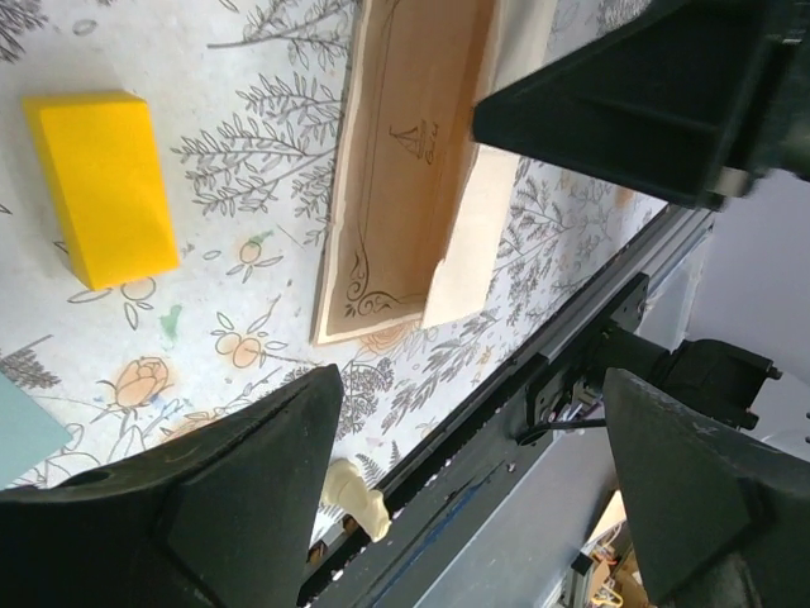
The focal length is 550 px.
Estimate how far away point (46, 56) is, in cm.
13.4
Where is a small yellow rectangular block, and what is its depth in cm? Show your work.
Pixel: (100, 184)
Endpoints: (81, 94), (136, 280)
Size in the image = √((136 − 81)² + (280 − 94)²) = 194 px
Real size ≈ 5.1 cm
Depth = focal length × real size ÷ size in the image = 550 × 5.1 ÷ 194 = 14.5 cm
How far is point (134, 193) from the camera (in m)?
0.150
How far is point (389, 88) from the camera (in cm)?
22.0
